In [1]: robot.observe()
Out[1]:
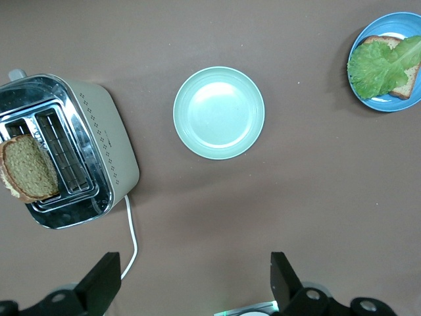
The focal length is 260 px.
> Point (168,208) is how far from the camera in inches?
~24.5 in
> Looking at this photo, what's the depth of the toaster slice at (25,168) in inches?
~15.5 in
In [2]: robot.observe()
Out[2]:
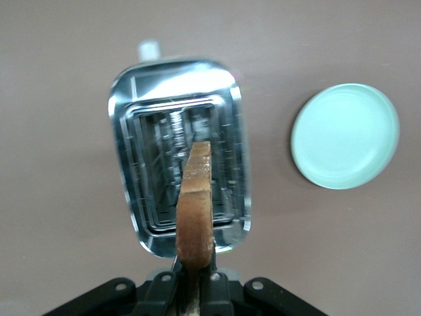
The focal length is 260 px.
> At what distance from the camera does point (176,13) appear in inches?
~16.9 in
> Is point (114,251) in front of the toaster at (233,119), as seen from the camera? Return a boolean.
false
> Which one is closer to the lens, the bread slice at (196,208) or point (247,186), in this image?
the bread slice at (196,208)
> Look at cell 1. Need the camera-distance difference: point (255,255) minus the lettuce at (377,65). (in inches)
~5.3 in
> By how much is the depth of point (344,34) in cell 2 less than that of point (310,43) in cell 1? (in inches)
3.9 in
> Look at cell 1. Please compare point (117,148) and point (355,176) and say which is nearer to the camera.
point (117,148)
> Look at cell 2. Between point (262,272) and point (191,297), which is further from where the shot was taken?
point (262,272)
